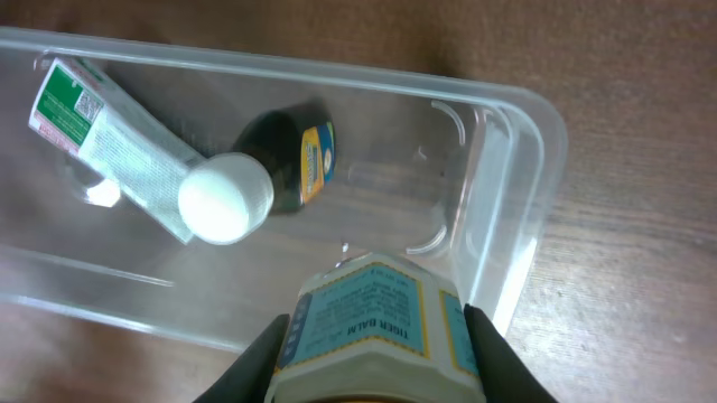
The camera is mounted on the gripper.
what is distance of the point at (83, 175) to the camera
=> 0.275 m.
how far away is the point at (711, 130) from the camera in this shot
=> 0.196 m.
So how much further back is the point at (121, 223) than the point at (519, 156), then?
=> 0.143 m.
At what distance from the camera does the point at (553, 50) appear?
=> 0.195 m.
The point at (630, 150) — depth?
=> 0.206 m.
